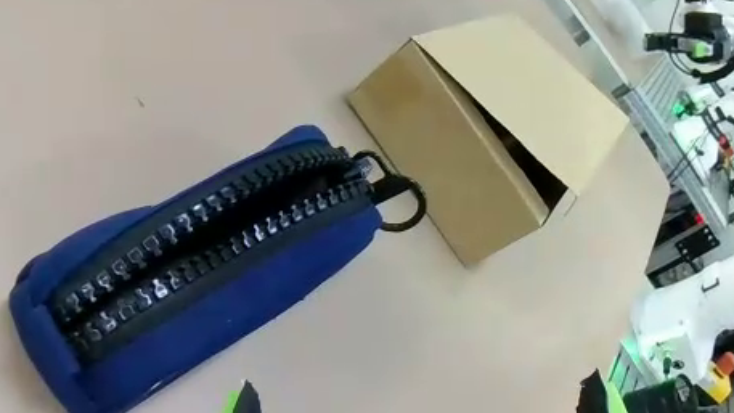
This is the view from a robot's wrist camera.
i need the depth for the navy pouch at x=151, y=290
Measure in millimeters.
227mm or so.
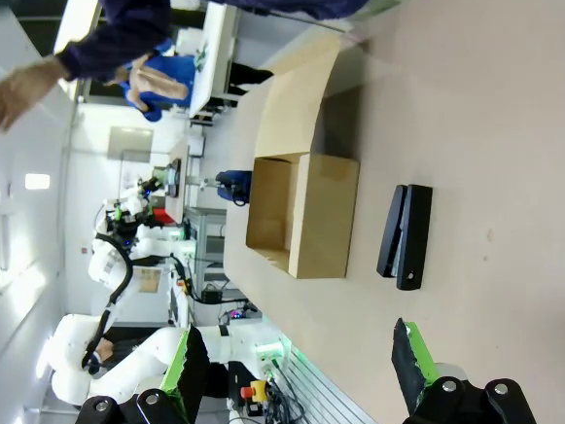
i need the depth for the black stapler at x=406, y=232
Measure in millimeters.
384mm or so.
